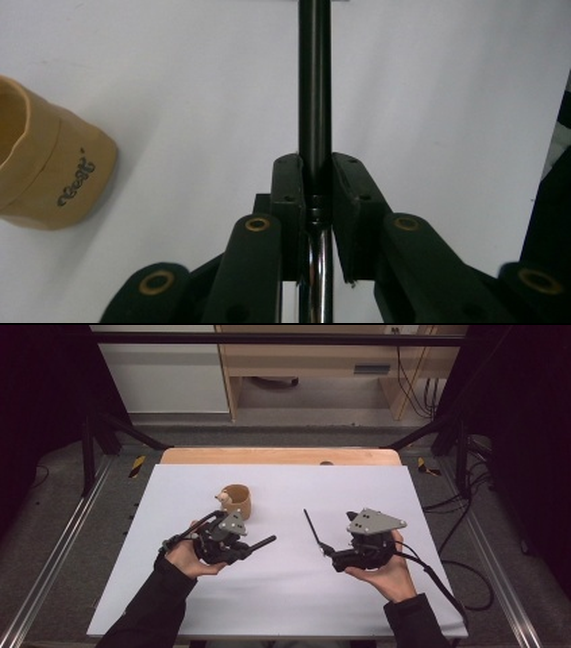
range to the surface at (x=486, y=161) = 20.8cm
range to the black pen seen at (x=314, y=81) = 8.6cm
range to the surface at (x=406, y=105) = 22.3cm
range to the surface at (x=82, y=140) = 18.9cm
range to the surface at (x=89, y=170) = 19.6cm
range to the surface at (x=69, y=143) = 17.9cm
